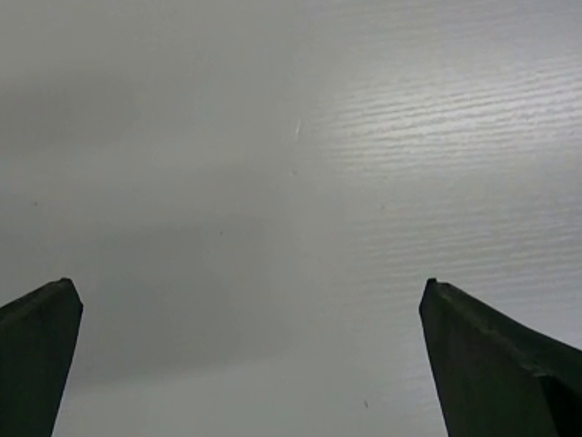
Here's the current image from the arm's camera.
Depth to the point at column 541, row 228, please. (in cm) Number only. -> 28.9
How far would I have to move to get from the point at column 247, row 26 to the point at column 230, row 37 in a straight line (cm)? Number only. -> 0.9
How far away from the viewer does the point at column 305, row 237 sit (cm)? Number only. -> 28.1
The point at column 247, row 26 — depth (cm)? Number only. -> 26.6
